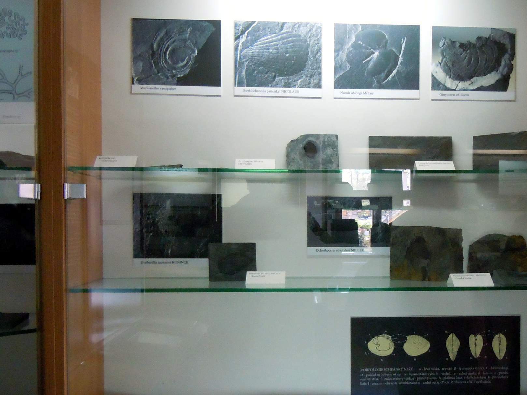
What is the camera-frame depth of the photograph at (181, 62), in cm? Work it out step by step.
Edges: (131, 56), (221, 56)
True size across the view ≈ 21.4 cm
Size in the image = 221 − 131 = 90 px
Focal length ≈ 560 px
Distance from the camera = focal length × true size / size in the image = 560 × 21.4 / 90 = 133.2 cm
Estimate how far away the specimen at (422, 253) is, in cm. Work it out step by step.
Edges: (389, 253), (463, 253)
True size across the view ≈ 17.3 cm
Size in the image = 463 − 389 = 74 px
Distance from the camera = focal length × true size / size in the image = 560 × 17.3 / 74 = 130.9 cm
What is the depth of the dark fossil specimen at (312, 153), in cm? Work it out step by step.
Edges: (286, 151), (338, 151)
True size across the view ≈ 10.9 cm
Size in the image = 338 − 286 = 52 px
Distance from the camera = focal length × true size / size in the image = 560 × 10.9 / 52 = 117.4 cm
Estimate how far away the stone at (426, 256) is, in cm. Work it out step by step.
Edges: (389, 255), (463, 255)
True size across the view ≈ 17.4 cm
Size in the image = 463 − 389 = 74 px
Distance from the camera = focal length × true size / size in the image = 560 × 17.4 / 74 = 131.7 cm
